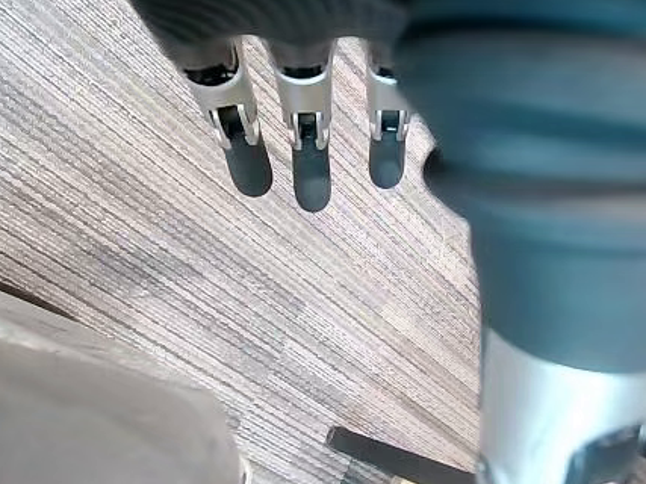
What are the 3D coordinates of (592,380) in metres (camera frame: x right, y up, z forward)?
(0.032, -0.016, 0.052)

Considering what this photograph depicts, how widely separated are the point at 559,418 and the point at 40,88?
441mm

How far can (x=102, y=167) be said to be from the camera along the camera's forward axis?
401 millimetres

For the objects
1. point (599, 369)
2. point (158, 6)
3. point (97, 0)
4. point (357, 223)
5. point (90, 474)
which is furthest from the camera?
point (357, 223)

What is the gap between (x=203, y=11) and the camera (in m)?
0.07

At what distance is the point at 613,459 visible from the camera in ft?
0.18

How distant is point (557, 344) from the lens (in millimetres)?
52

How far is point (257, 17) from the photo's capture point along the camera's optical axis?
0.231 feet

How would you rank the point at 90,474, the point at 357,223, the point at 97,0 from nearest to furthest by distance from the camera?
the point at 90,474 < the point at 97,0 < the point at 357,223

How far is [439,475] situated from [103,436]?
299 millimetres

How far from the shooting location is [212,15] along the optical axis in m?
0.07

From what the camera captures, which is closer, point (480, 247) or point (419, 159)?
point (480, 247)

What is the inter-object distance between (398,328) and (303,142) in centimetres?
44.4

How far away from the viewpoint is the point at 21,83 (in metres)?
0.38

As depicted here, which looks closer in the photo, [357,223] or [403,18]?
[403,18]

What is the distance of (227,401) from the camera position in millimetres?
436

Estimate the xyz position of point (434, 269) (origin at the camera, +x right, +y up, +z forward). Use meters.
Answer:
(0.149, -0.037, 0.599)

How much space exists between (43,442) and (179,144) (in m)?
0.36

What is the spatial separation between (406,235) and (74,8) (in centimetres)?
40.8

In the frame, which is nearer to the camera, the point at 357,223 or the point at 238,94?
the point at 238,94

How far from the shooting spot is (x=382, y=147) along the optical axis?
16.1cm

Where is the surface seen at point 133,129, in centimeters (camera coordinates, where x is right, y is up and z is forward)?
(-16.8, 10.0, 41.9)

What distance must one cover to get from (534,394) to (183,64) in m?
0.09
